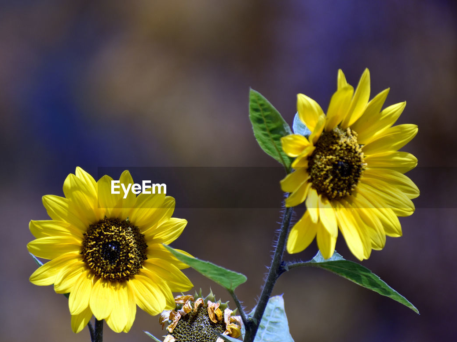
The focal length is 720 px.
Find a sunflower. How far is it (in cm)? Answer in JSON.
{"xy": [349, 170], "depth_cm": 38.4}
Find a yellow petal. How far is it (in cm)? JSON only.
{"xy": [358, 100], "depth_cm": 37.4}
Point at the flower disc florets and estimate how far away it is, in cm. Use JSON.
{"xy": [336, 163], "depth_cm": 37.2}
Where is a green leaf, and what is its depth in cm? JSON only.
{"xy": [359, 276], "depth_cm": 37.1}
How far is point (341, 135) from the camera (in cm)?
38.0
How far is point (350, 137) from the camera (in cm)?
38.2
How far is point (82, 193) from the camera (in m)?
0.400
